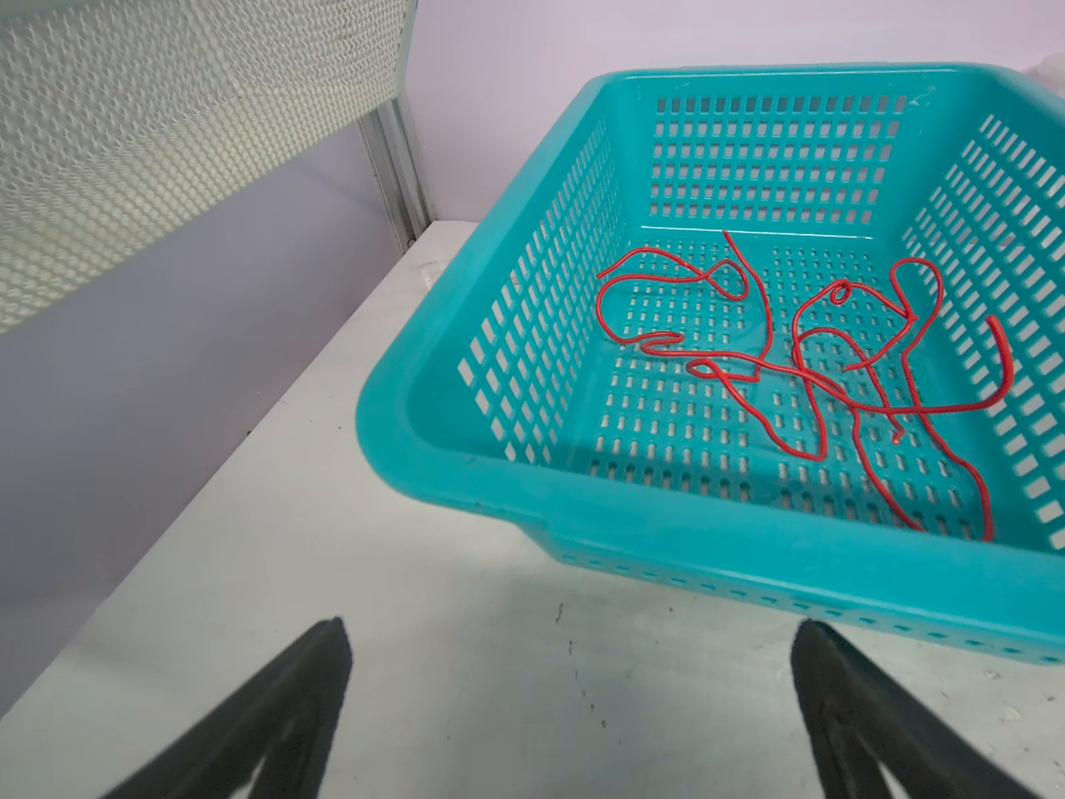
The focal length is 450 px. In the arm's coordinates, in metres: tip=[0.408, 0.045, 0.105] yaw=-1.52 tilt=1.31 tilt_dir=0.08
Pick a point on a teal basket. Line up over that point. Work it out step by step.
Teal basket: pixel (854, 168)
Where the gripper would land: (590, 759)
Error right in the image ≈ 0.204 m
Error up in the image ≈ 0.303 m
Image right, in the arm's axes = (cos(yaw), sin(yaw)) = (cos(-1.52), sin(-1.52)) = (0.051, -0.999)
Image up, in the arm's axes = (-sin(yaw), cos(yaw)) = (0.999, 0.051)
Move = error right × image right + error up × image up = 0.204 × (0.051, -0.999) + 0.303 × (0.999, 0.051) = (0.313, -0.188) m
Target = tip + move = (0.408, 0.045) + (0.313, -0.188) = (0.721, -0.143) m
Distance to move = √(0.313² + (-0.188)²) = 0.365 m
Already lined up (within 0.02 m)? 0.365 ≥ 0.02, so no
